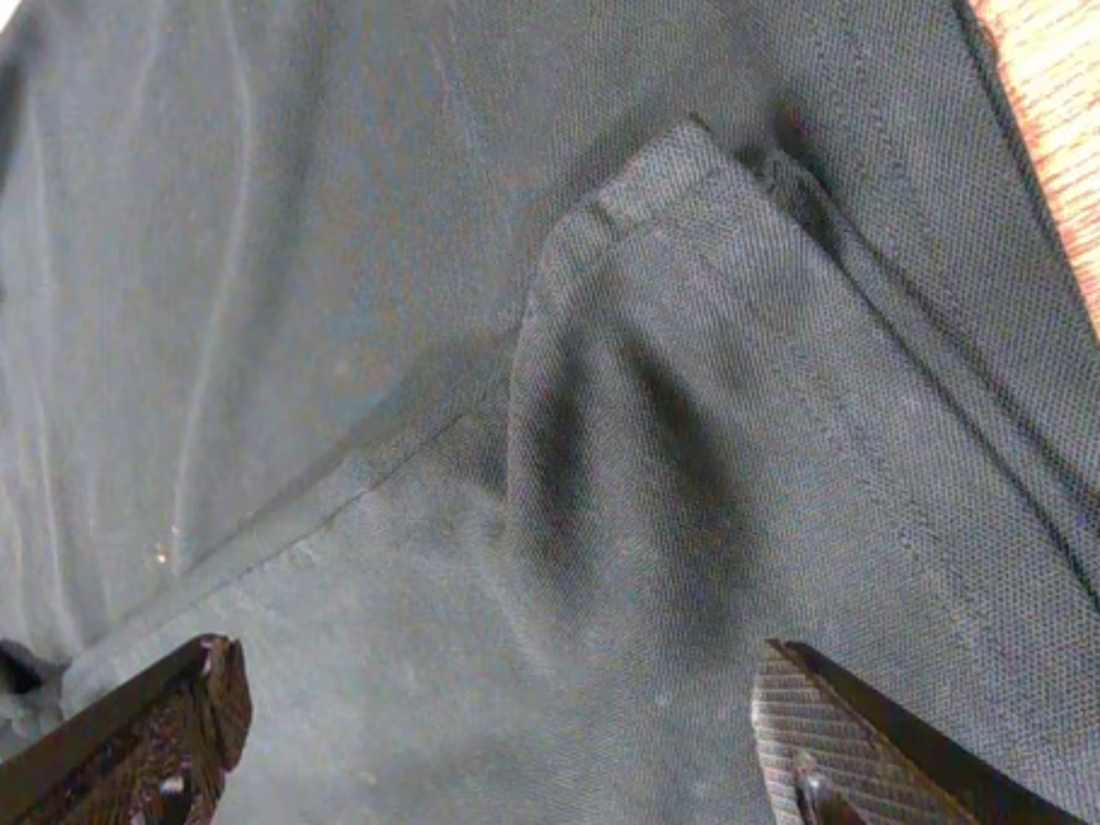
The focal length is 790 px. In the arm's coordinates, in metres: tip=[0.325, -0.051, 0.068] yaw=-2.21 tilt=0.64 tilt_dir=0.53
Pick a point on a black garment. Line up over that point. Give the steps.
Black garment: pixel (455, 441)
Spot straight below the gripper: (724, 498)
Offset right in the image ≈ -0.070 m
Offset up in the image ≈ 0.000 m
Image right, in the arm's axes = (cos(yaw), sin(yaw)) = (cos(-2.21), sin(-2.21)) = (-0.597, -0.803)
Image up, in the arm's axes = (-sin(yaw), cos(yaw)) = (0.803, -0.597)
Move = offset right * image right + offset up * image up = -0.070 * (-0.597, -0.803) + 0.000 * (0.803, -0.597) = (0.042, 0.056) m
Goal = tip + move = (0.325, -0.051) + (0.042, 0.056) = (0.367, 0.005) m
Distance to move = sqrt(0.042^2 + 0.056^2) = 0.070 m
Lined up before the move (within 0.02 m)? 0.070 >= 0.02, so no
